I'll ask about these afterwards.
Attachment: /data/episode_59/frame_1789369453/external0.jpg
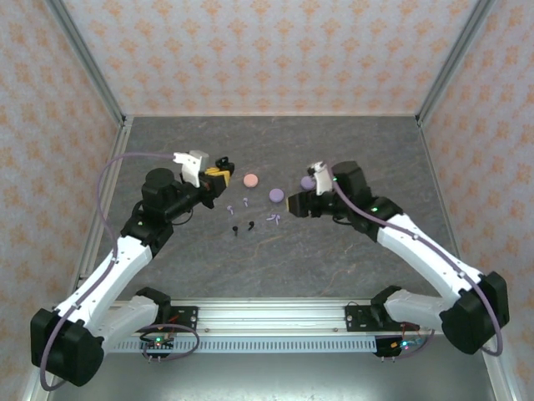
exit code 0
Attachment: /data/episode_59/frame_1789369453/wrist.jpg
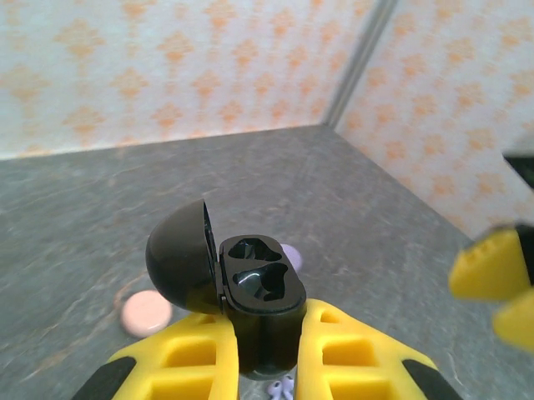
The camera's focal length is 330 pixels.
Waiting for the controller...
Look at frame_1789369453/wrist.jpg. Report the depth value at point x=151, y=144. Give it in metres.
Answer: About 0.585 meters.
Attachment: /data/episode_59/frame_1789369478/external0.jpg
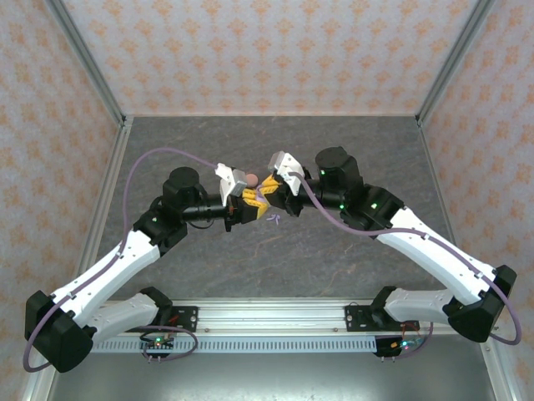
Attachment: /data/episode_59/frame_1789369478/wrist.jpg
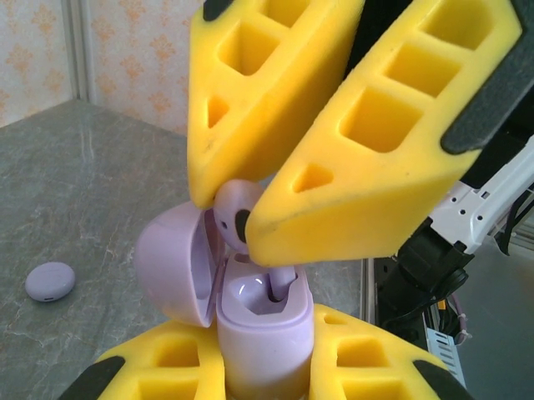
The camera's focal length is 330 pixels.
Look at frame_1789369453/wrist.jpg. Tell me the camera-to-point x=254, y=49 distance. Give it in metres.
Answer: It's 0.628 meters away.
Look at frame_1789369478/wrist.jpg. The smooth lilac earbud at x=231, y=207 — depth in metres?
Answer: Looks like 0.063 meters.
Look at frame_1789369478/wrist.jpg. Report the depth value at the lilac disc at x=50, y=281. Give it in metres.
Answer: Depth: 0.373 meters.
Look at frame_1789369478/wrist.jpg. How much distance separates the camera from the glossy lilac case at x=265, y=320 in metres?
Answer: I'd say 0.060 meters.
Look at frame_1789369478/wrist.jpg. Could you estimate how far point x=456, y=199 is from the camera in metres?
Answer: It's roughly 0.394 meters from the lens.
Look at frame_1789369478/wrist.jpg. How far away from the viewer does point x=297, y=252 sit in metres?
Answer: 0.064 meters.
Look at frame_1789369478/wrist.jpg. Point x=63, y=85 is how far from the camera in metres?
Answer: 0.753 meters or so.
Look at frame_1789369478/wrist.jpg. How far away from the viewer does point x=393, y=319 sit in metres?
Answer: 0.462 meters or so.
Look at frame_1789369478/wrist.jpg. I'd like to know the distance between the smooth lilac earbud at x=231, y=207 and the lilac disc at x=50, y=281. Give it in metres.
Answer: roughly 0.401 meters
